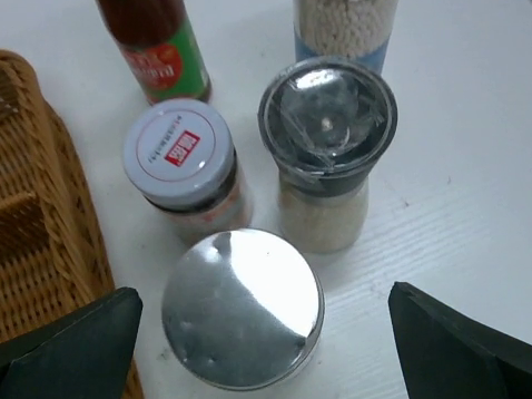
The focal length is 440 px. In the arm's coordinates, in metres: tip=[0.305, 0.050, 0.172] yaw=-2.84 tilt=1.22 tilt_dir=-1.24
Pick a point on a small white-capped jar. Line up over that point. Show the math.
Small white-capped jar: at (180, 162)
Going straight down, the gripper lands at: (265, 299)
Gap right in the picture ≈ -0.052 m
Gap up in the picture ≈ 0.088 m
Picture right, in the arm's axes = (cos(yaw), sin(yaw)) = (cos(-2.84), sin(-2.84)) = (-0.955, -0.297)
Picture up, in the arm's axes = (-sin(yaw), cos(yaw)) = (0.297, -0.955)
Move = gap right × picture right + gap up × picture up = -0.052 × (-0.955, -0.297) + 0.088 × (0.297, -0.955) = (0.076, -0.069) m
Target = tip + move = (0.305, 0.050) + (0.076, -0.069) = (0.381, -0.019) m
Distance to move = √(0.076² + (-0.069)²) = 0.103 m
Lined up to begin with (within 0.02 m)? 0.103 ≥ 0.02, so no
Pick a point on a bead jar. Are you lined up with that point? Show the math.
Bead jar: at (344, 6)
Going straight down, the gripper lands at: (265, 299)
Gap right in the picture ≈ 0.038 m
Gap up in the picture ≈ 0.152 m
Picture right, in the arm's axes = (cos(yaw), sin(yaw)) = (cos(-2.84), sin(-2.84)) = (-0.955, -0.297)
Picture up, in the arm's axes = (-sin(yaw), cos(yaw)) = (0.297, -0.955)
Move = gap right × picture right + gap up × picture up = 0.038 × (-0.955, -0.297) + 0.152 × (0.297, -0.955) = (0.009, -0.156) m
Target = tip + move = (0.305, 0.050) + (0.009, -0.156) = (0.314, -0.106) m
Distance to move = √(0.009² + (-0.156)²) = 0.156 m
Lined up (within 0.02 m)? 0.156 ≥ 0.02, so no
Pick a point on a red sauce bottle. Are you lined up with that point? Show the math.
Red sauce bottle: at (140, 1)
Going straight down, the gripper lands at: (265, 299)
Gap right in the picture ≈ -0.076 m
Gap up in the picture ≈ 0.184 m
Picture right, in the arm's axes = (cos(yaw), sin(yaw)) = (cos(-2.84), sin(-2.84)) = (-0.955, -0.297)
Picture up, in the arm's axes = (-sin(yaw), cos(yaw)) = (0.297, -0.955)
Move = gap right × picture right + gap up × picture up = -0.076 × (-0.955, -0.297) + 0.184 × (0.297, -0.955) = (0.127, -0.153) m
Target = tip + move = (0.305, 0.050) + (0.127, -0.153) = (0.432, -0.103) m
Distance to move = √(0.127² + (-0.153)²) = 0.199 m
Lined up (within 0.02 m)? 0.199 ≥ 0.02, so no
